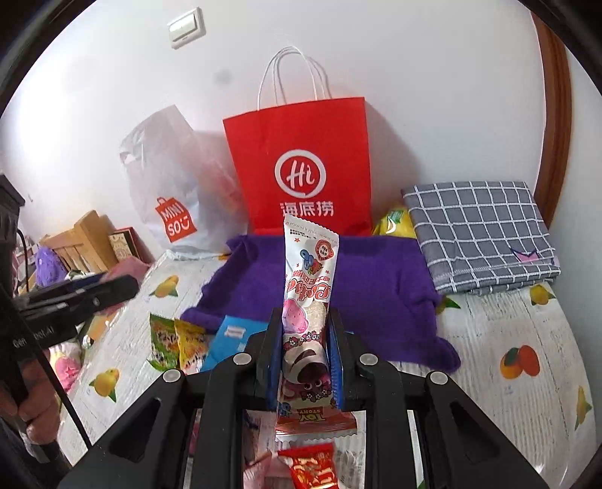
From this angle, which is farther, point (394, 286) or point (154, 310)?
point (154, 310)

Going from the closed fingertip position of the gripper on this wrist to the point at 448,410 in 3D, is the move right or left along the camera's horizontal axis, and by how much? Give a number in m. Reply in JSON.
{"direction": "right", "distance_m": 0.041}

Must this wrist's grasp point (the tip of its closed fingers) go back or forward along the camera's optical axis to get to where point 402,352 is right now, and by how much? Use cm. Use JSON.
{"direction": "forward", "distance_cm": 10.6}

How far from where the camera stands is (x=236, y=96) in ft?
1.210

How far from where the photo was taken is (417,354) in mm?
229

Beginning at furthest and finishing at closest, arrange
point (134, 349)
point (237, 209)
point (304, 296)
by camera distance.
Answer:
point (237, 209) > point (134, 349) > point (304, 296)

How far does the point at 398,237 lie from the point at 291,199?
0.649ft

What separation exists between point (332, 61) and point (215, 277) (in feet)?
1.433

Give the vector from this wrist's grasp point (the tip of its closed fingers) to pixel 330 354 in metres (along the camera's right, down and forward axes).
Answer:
(0.010, 0.009, -0.029)

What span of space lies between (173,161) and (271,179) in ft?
0.592

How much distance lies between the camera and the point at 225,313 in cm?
34.1

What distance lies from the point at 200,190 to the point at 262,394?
39.4cm

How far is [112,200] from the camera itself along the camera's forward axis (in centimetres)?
60.9

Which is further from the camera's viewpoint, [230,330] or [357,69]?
[357,69]

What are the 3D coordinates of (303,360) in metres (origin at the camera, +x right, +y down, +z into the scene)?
(-0.001, 0.047, 0.096)

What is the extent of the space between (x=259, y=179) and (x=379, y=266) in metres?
0.250

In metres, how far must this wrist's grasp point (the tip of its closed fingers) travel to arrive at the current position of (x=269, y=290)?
0.254

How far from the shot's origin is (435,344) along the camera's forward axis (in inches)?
8.58

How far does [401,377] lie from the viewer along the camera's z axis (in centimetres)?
6.8

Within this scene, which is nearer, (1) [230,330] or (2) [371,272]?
(1) [230,330]

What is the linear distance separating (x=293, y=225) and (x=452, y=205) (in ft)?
1.275

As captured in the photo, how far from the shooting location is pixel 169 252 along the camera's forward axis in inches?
19.50

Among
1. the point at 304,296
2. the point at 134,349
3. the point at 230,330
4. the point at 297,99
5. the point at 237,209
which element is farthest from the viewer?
the point at 237,209

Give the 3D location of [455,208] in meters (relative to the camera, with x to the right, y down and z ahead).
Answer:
(0.287, -0.090, 0.372)

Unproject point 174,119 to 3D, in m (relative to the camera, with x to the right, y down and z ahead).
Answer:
(-0.240, -0.249, 0.319)

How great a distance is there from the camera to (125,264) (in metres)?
0.141

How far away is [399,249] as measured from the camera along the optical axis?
37.1cm
